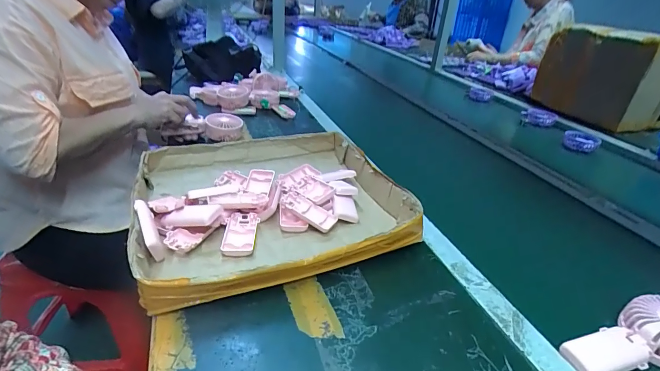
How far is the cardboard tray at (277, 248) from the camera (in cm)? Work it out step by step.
Opposite edges: (130, 269), (415, 196)
Real size: about 50.0 cm
Size in pixels = sqrt((415 - 130)^2 + (269 - 196)^2) = 294 px
Focal length: about 360 px
Distance = focal length * real size / size in pixels = 360 * 50.0 / 294 = 61.2 cm
